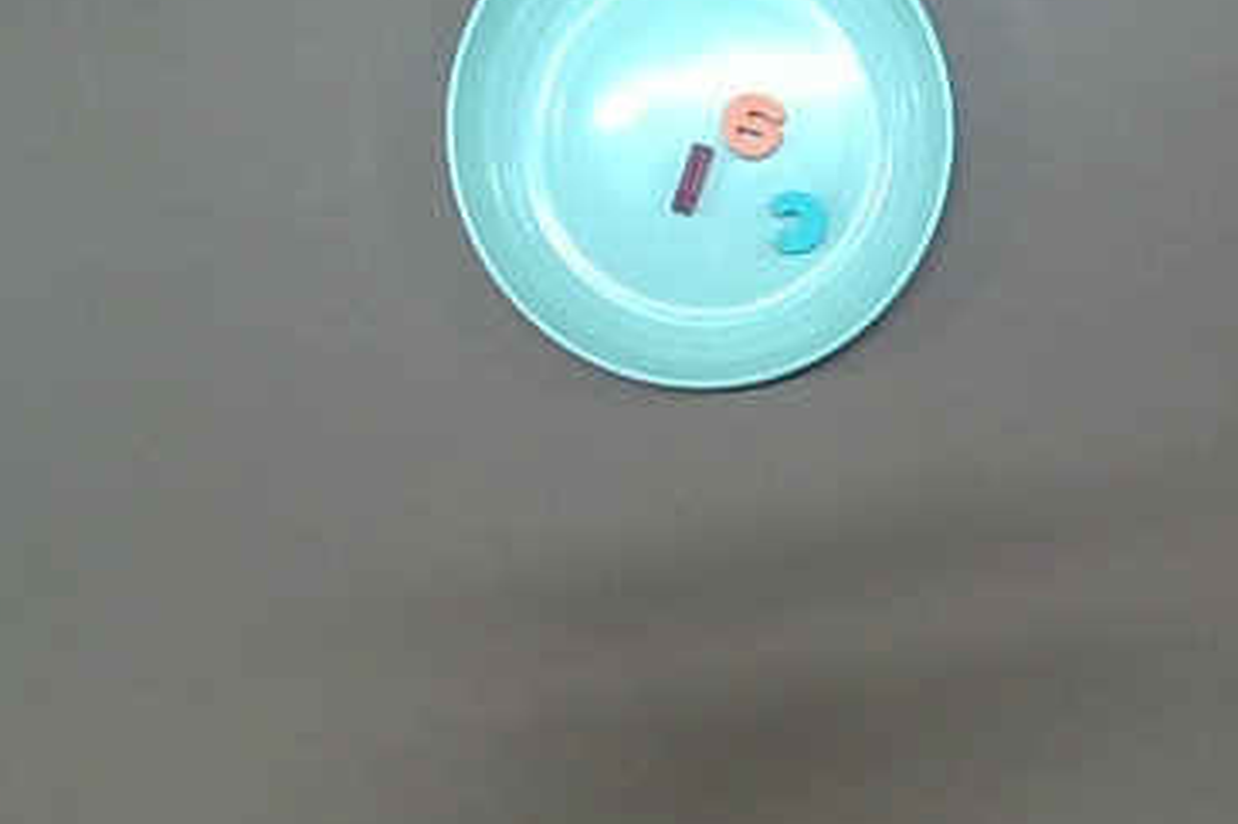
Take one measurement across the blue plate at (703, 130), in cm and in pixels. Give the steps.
Real size ≈ 19.6 cm
Edges: (449, 130), (951, 130)
Apparent size = 951 - 449 = 502 px
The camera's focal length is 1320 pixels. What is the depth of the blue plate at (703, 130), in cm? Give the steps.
Distance from the camera = focal length × real size / apparent size = 1320 × 19.6 / 502 = 51.5 cm
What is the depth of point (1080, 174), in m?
0.539
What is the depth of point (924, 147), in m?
0.517
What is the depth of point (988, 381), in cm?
55.1
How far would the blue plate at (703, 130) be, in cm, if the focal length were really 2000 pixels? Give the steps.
Distance from the camera = focal length × real size / apparent size = 2000 × 19.6 / 502 = 78.1 cm
